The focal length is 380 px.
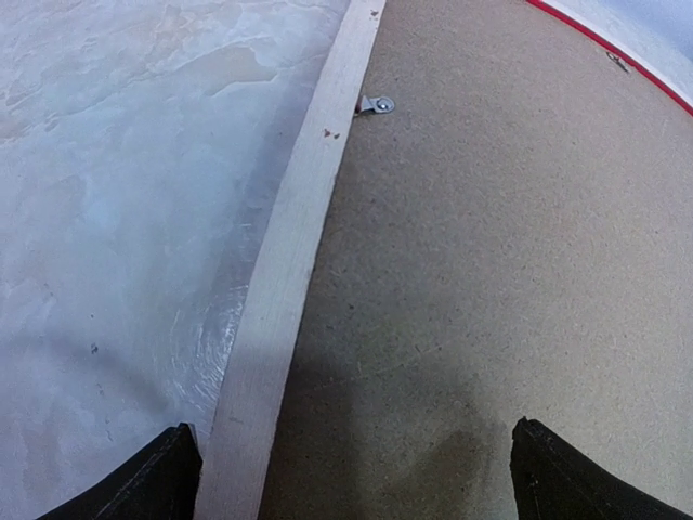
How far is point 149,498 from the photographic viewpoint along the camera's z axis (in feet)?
0.222

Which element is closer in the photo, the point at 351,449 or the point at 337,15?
the point at 351,449

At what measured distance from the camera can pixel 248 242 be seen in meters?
0.121

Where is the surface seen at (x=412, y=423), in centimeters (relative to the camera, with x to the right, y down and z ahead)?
(2.0, 5.1, 11.3)

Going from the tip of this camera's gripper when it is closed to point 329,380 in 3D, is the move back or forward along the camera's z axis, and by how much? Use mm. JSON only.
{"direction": "forward", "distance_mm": 20}

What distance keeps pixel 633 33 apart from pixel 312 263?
43.4 cm

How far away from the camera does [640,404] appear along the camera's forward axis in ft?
0.409

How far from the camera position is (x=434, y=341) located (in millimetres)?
122

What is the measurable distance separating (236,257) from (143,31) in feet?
0.414

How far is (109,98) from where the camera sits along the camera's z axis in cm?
12.7

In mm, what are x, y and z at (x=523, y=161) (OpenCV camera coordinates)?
(77, -43, 151)

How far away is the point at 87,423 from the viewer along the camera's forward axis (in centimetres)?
9.1

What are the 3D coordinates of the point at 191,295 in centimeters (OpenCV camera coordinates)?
(-4.8, 1.1, 11.2)

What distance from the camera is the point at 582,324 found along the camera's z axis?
0.131 metres

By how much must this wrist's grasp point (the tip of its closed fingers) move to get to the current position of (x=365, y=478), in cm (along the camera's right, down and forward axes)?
(0.4, 1.7, 1.2)

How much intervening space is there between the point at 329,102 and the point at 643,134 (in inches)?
7.80

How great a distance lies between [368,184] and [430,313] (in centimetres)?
5.0

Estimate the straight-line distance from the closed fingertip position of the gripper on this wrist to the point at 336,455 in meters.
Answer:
0.017

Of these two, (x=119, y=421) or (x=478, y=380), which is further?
(x=478, y=380)

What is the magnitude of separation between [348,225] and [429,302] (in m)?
0.038

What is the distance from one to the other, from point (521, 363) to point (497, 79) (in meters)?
0.135

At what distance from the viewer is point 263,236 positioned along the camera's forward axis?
12.3 centimetres

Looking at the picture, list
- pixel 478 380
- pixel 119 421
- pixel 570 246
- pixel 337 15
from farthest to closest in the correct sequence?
pixel 337 15, pixel 570 246, pixel 478 380, pixel 119 421

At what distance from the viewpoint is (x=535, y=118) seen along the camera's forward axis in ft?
0.533

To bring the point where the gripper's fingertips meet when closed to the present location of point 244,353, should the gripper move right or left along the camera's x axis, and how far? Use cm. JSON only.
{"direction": "left", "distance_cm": 3.0}

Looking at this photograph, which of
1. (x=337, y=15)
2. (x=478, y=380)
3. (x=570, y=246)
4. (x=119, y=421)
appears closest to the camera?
(x=119, y=421)

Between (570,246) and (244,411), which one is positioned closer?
(244,411)
